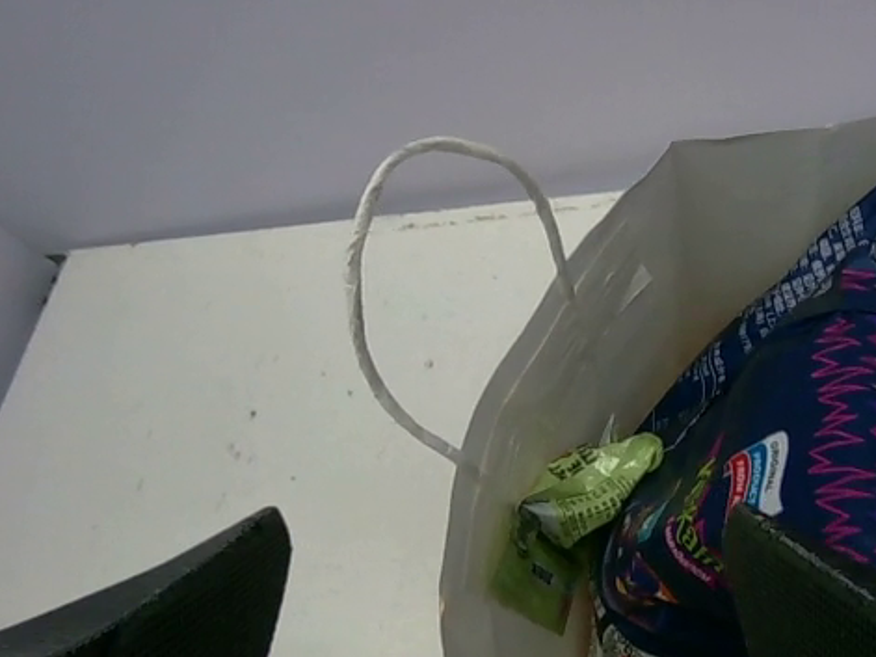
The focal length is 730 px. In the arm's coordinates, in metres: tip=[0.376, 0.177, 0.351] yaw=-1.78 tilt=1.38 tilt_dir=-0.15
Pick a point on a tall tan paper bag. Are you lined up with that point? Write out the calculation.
Tall tan paper bag: at (724, 214)
Going straight down, the gripper lands at: (630, 645)
Offset right in the picture ~ 0.057 m
Offset up in the picture ~ 0.151 m
Picture right, in the arm's axes = (cos(yaw), sin(yaw)) = (cos(-1.78), sin(-1.78)) = (-0.208, -0.978)
Picture up, in the arm's axes = (-sin(yaw), cos(yaw)) = (0.978, -0.208)
Move = offset right * picture right + offset up * picture up = 0.057 * (-0.208, -0.978) + 0.151 * (0.978, -0.208) = (0.136, -0.087) m
Goal = tip + move = (0.376, 0.177) + (0.136, -0.087) = (0.512, 0.090) m
Distance to move = sqrt(0.136**2 + (-0.087)**2) = 0.161 m
Lined up (within 0.02 m)? 0.161 >= 0.02, so no
